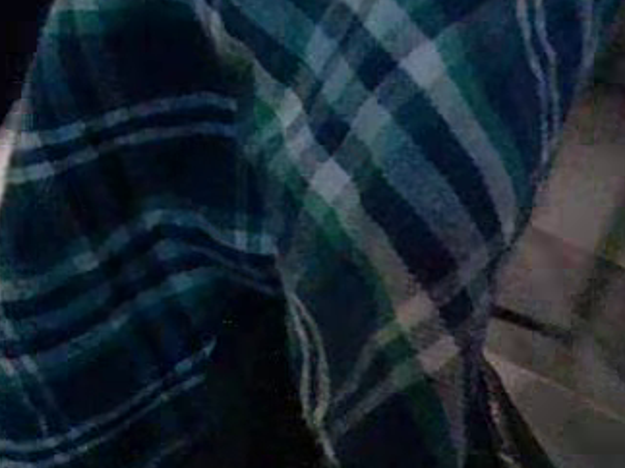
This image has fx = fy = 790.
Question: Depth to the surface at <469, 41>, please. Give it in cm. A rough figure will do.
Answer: Approx. 6 centimetres

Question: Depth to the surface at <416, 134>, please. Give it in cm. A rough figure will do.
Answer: Approx. 6 centimetres

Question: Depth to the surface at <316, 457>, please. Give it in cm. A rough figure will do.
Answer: Approx. 6 centimetres

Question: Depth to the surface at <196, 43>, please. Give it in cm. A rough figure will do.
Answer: Approx. 8 centimetres

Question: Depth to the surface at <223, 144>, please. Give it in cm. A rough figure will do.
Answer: Approx. 9 centimetres

